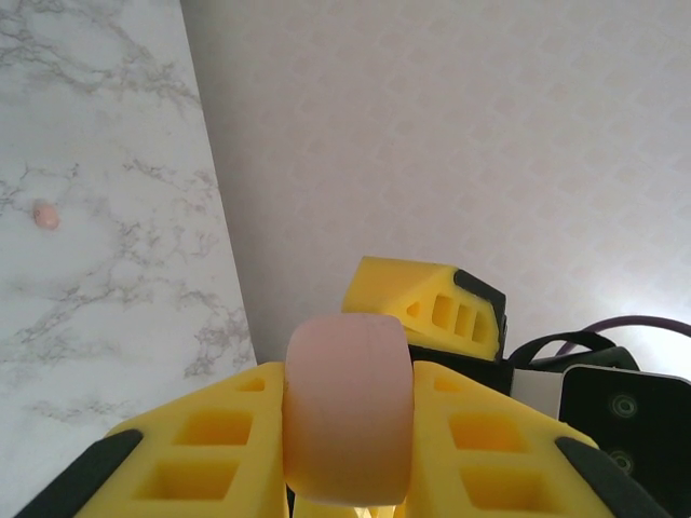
- pixel <528, 274> camera depth: 65 cm
- pixel <178, 355> camera depth: 52 cm
- pixel <79, 232> camera depth: 41 cm
- pixel <38, 244> camera depth: 36 cm
- pixel <216, 403> camera depth: 7 cm
- pixel <271, 137> camera depth: 72 cm
- spatial distance pixel <332, 277> to pixel <79, 232>: 41 cm
- spatial distance pixel <178, 355> to pixel <38, 244>: 21 cm
